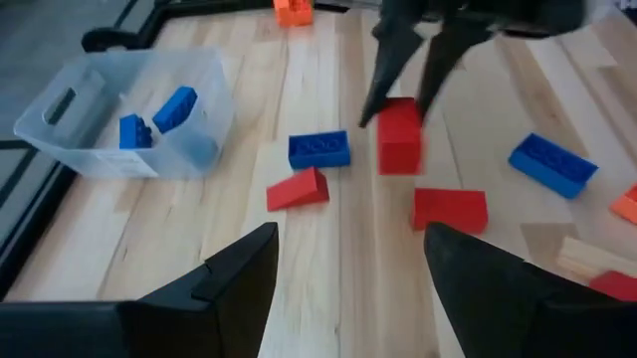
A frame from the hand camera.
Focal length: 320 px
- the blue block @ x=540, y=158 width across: 4cm
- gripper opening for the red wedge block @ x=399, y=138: 3cm
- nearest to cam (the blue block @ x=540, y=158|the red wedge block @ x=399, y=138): The red wedge block
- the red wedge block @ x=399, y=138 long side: 6cm
